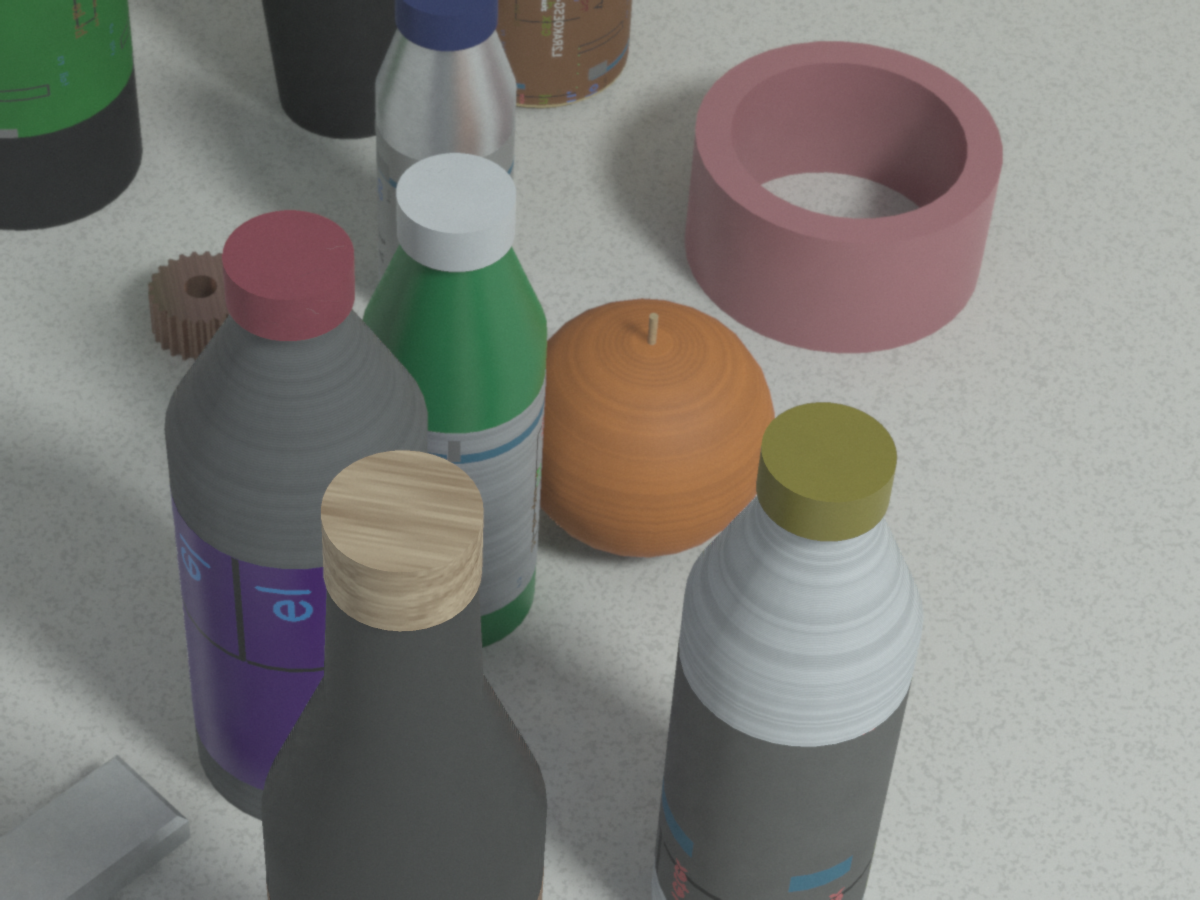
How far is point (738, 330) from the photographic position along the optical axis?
2.813 feet

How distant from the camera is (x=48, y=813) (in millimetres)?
704

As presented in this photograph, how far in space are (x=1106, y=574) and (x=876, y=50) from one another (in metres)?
0.200

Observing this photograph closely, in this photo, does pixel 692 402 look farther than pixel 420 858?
Yes

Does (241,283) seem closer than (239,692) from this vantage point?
Yes

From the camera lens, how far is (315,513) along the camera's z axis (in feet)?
2.055

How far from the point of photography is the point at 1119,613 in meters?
0.784

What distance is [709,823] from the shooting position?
0.651 metres

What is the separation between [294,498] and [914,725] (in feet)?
0.709

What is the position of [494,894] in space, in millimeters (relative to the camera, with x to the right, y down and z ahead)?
(-22, 91, 544)

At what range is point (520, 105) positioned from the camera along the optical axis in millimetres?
921

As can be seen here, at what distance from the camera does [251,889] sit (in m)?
0.705

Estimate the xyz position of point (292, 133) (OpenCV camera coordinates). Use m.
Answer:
(-0.105, -0.108, 0.912)

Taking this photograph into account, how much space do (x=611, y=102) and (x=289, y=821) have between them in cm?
44.2

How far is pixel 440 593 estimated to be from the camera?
1.603 feet

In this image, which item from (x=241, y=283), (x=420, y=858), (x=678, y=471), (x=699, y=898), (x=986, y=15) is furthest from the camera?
(x=986, y=15)

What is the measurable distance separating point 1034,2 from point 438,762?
54.7 centimetres
